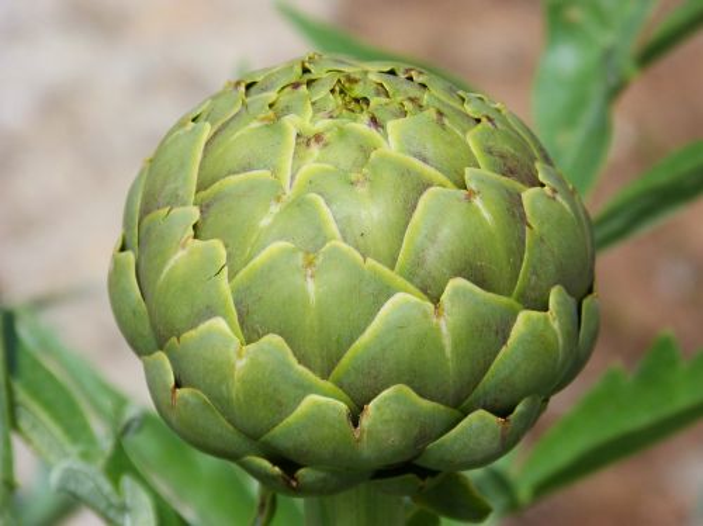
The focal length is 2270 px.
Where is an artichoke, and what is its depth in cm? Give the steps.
Location: (353, 277)
Opposite edges: (113, 260), (594, 294)
Apparent span = sqrt((594 - 113)^2 + (294 - 260)^2) = 482 px
Actual span ≈ 10.3 cm
Distance from the camera = focal length * actual span / apparent span = 2270 * 10.3 / 482 = 48.5 cm
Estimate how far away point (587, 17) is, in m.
0.693
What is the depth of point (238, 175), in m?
0.488
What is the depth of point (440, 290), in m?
0.476
